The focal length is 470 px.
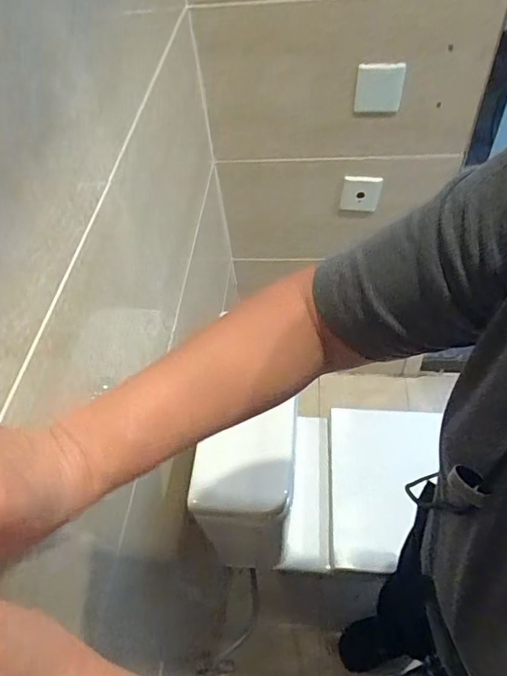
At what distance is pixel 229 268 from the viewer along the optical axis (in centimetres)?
127.1

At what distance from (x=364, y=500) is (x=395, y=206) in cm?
65.4

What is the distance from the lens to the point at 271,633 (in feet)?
3.99

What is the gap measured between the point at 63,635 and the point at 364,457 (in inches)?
33.52

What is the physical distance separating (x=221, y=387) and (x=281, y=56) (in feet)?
2.43

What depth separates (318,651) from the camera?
3.921ft

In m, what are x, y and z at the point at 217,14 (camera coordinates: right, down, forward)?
(-0.060, -0.541, 0.788)

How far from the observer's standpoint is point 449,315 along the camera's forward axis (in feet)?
0.99

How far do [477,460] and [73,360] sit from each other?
718mm

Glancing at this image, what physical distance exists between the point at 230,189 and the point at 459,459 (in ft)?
3.00

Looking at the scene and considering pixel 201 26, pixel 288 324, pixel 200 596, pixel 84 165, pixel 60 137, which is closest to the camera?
pixel 288 324

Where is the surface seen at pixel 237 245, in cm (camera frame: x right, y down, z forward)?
(-4.2, -24.3, 123.9)

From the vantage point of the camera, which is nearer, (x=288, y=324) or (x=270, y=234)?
(x=288, y=324)

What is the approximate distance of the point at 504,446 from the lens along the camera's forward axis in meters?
0.27

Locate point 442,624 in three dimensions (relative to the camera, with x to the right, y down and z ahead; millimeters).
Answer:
(175, 266, 437)

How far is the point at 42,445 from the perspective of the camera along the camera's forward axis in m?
0.29

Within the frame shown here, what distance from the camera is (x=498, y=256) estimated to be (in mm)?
259

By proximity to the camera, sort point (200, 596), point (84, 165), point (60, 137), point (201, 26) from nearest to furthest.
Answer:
point (60, 137) → point (84, 165) → point (201, 26) → point (200, 596)

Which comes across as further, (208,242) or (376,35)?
(208,242)

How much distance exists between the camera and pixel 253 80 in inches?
34.91

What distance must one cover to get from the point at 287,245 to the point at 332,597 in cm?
92.9

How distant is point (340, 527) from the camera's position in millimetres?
954
